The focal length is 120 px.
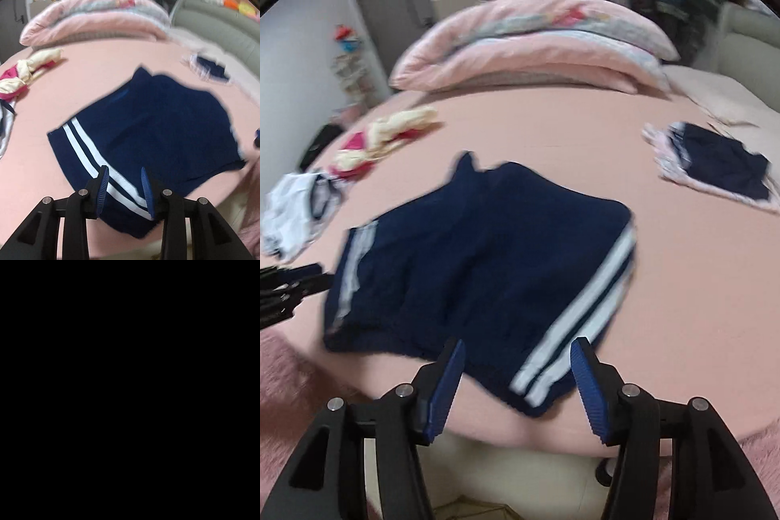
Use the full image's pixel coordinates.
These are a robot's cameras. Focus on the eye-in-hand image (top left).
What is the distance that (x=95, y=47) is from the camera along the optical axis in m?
0.472

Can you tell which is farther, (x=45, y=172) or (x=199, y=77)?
(x=199, y=77)

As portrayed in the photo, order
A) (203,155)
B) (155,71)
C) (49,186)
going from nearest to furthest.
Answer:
1. (49,186)
2. (203,155)
3. (155,71)

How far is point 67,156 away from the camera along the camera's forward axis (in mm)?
180

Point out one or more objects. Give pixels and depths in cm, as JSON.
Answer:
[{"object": "pink bed", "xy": [90, 66], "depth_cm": 35.4}]

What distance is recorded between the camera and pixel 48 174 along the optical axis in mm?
158

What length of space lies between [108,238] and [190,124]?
0.787ft

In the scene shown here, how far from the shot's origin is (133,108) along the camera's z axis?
0.790 feet

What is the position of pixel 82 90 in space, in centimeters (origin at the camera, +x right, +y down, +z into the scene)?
(-11.7, -9.9, 27.8)

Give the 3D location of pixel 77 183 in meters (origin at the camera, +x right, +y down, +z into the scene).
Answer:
(-0.077, 0.078, 0.156)

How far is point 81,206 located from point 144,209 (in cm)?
11.3

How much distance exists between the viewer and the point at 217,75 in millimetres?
389

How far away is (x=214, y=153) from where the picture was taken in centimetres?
19.7

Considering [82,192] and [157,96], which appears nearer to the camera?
[82,192]

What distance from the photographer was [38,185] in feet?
0.473

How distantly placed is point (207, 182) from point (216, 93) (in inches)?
12.22

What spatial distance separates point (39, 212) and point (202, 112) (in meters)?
0.305

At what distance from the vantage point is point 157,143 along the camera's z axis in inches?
7.82
